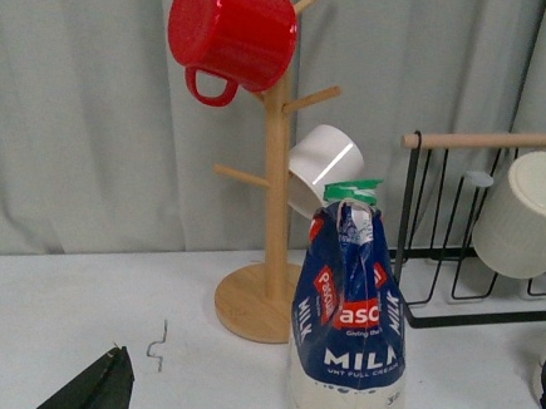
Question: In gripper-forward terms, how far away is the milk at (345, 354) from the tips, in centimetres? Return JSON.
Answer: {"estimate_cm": 13.0}

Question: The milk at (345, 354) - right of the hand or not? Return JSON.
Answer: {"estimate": true}

